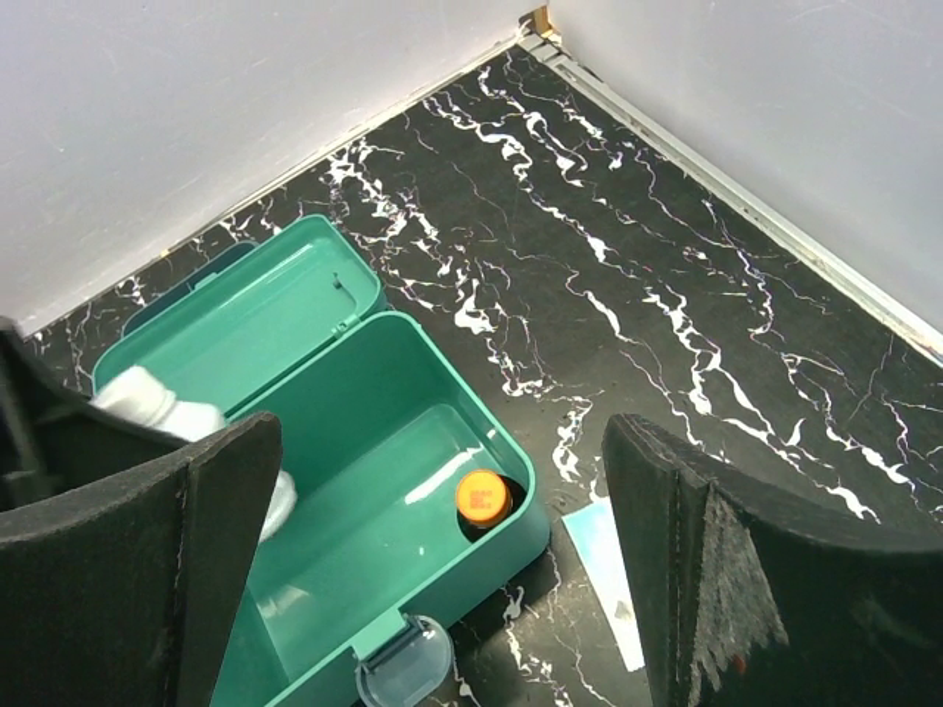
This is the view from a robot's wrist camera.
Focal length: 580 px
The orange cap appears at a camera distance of 317mm.
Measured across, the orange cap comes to 29mm.
